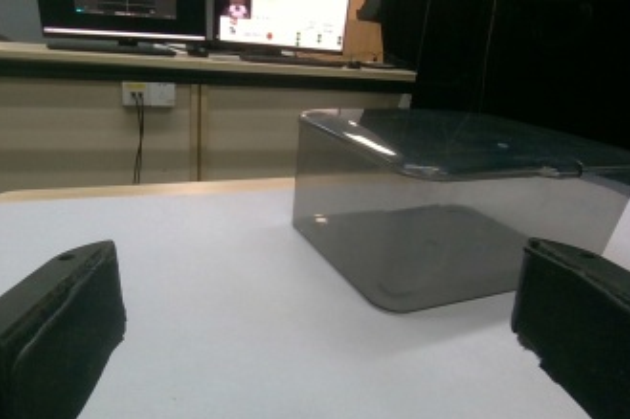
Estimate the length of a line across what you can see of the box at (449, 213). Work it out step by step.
Physical size ~ 25.0 cm
Opposite edges: (295, 202), (614, 225)
Apparent size = sqrt((614 - 295)**2 + (225 - 202)**2) = 320 px
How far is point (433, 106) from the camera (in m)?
1.470
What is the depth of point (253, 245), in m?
0.351
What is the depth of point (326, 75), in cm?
137.3
